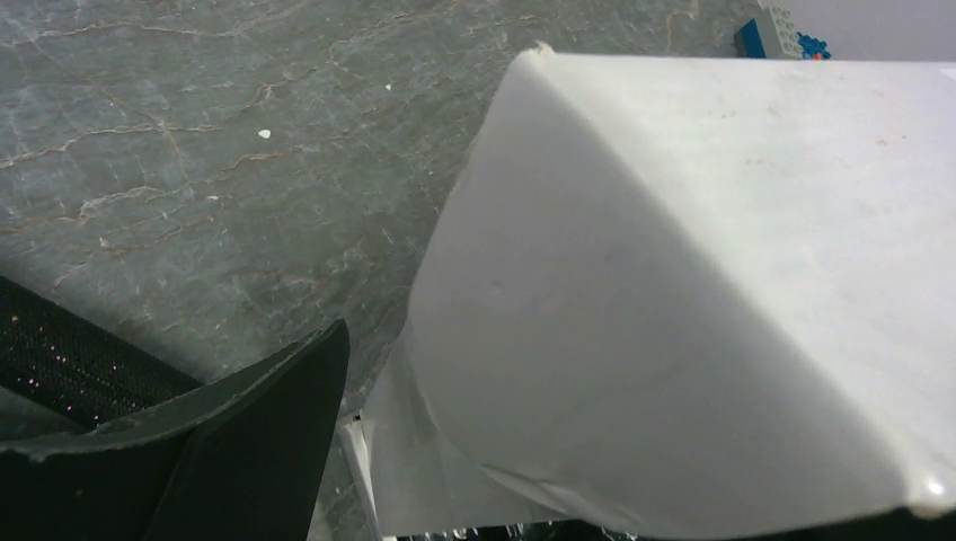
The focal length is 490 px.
**Question:** how far is the black glittery microphone handle off the gripper centerline, left or right? Answer in cm.
**Answer:** left by 18.2

**Question:** How much further along its pointing direction must the tool tip go to reach the level of the black glittery microphone handle? Answer in cm. Digits only.
**Answer:** 2.4

